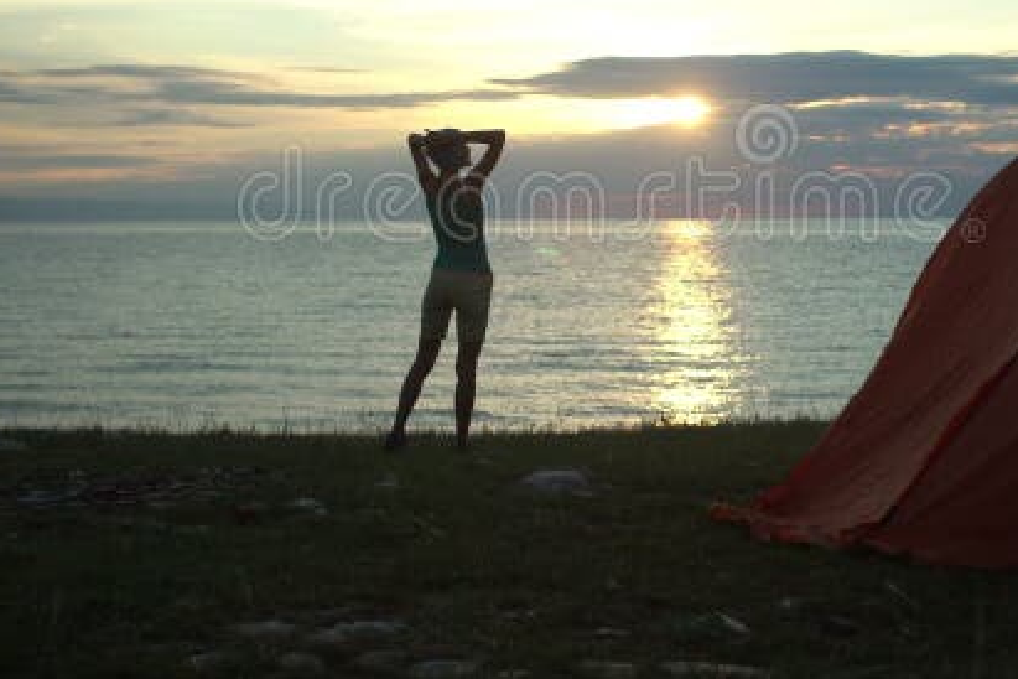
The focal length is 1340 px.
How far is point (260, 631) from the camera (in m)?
6.77
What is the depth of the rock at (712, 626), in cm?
693.4
